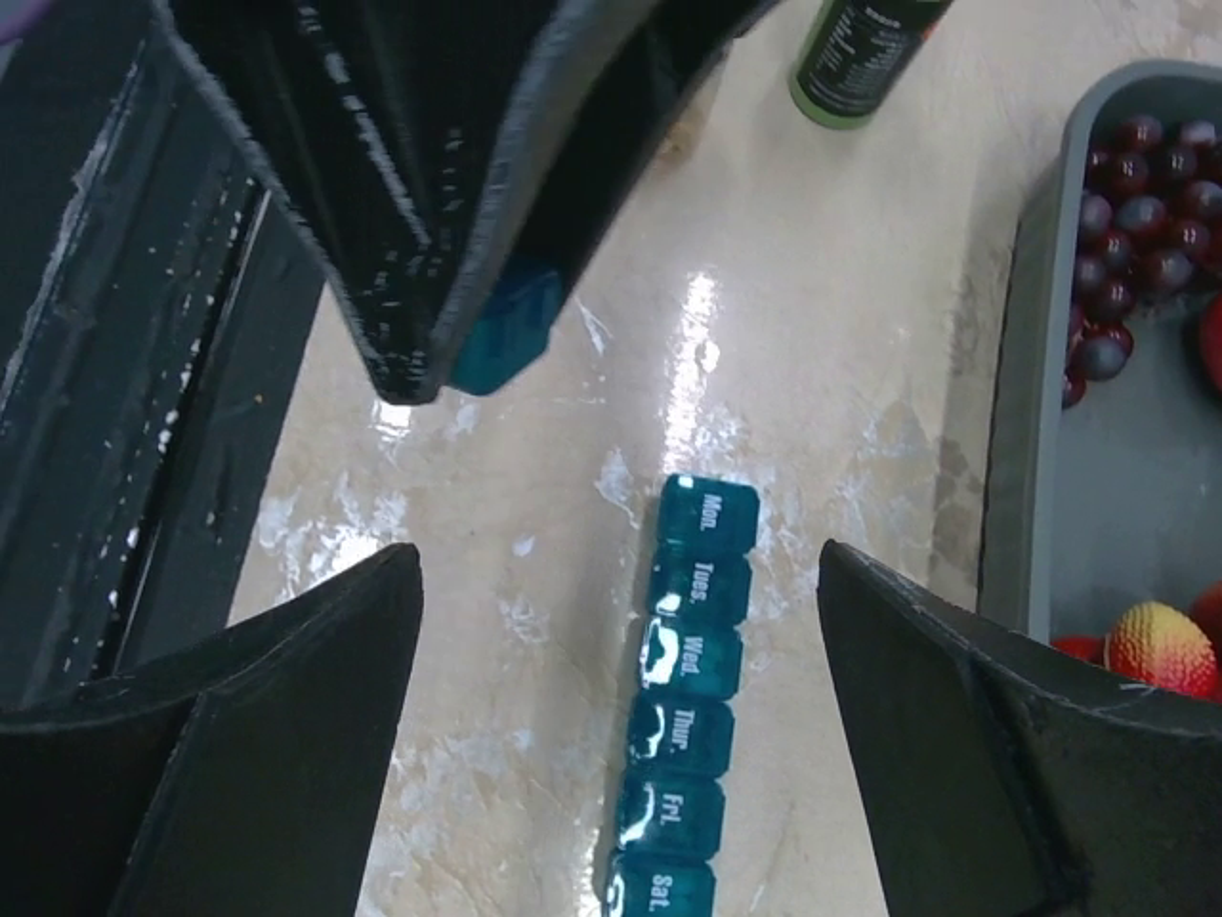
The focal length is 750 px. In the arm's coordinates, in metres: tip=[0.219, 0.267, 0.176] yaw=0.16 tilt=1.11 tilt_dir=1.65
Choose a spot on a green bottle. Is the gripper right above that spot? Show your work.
Green bottle: pixel (863, 42)
Where the gripper would land: (564, 603)
Error right in the picture ≈ 0.121 m
Error up in the picture ≈ 0.235 m
Picture right, in the arm's axes = (cos(yaw), sin(yaw)) = (cos(0.16), sin(0.16)) = (0.987, 0.159)
Picture up, in the arm's axes = (-sin(yaw), cos(yaw)) = (-0.159, 0.987)
Move = error right · picture right + error up · picture up = 0.121 · (0.987, 0.159) + 0.235 · (-0.159, 0.987) = (0.082, 0.251) m
New position = tip + move = (0.219, 0.267) + (0.082, 0.251) = (0.301, 0.518) m
Length of the move = √(0.082² + 0.251²) = 0.264 m
Lined up (within 0.02 m)? 0.264 ≥ 0.02, so no
